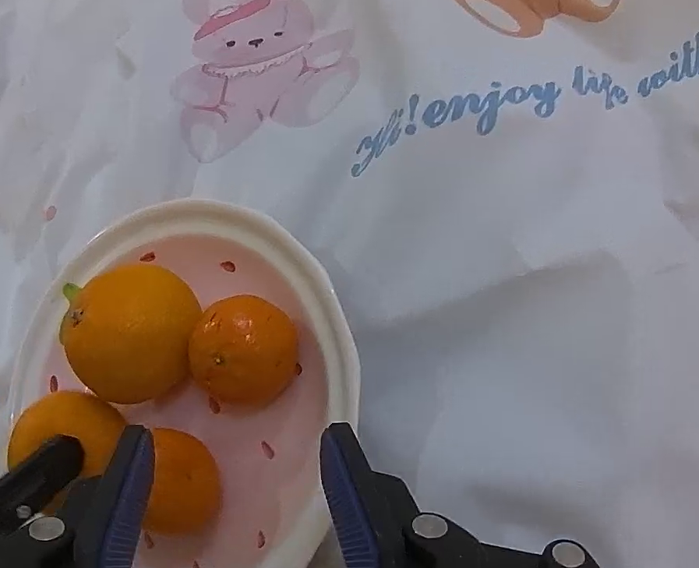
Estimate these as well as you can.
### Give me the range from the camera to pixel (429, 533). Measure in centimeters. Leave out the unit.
7.6

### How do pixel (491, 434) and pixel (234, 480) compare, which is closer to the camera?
pixel (491, 434)

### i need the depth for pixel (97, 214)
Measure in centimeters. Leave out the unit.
25.0

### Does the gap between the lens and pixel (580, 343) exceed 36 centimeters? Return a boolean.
False

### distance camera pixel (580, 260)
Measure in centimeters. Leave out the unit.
14.9

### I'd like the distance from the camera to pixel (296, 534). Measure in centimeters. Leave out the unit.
15.1

